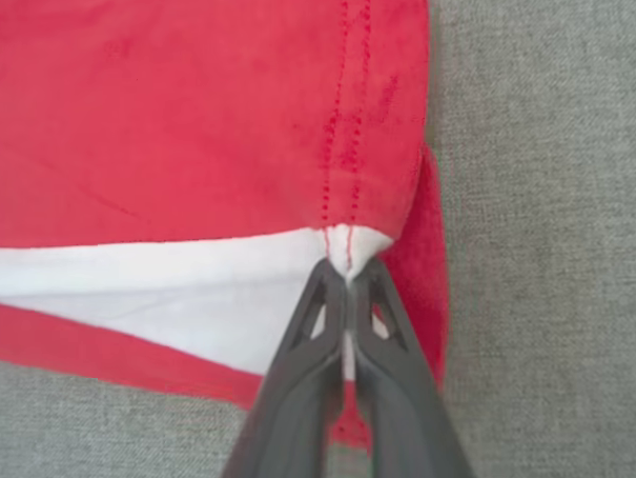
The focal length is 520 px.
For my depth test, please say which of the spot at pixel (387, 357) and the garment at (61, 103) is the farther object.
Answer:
The garment at (61, 103)
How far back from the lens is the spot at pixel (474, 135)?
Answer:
12.3 cm
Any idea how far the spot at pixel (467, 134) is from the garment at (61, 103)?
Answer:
11.8 cm
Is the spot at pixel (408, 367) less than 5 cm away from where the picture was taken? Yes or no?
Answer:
No
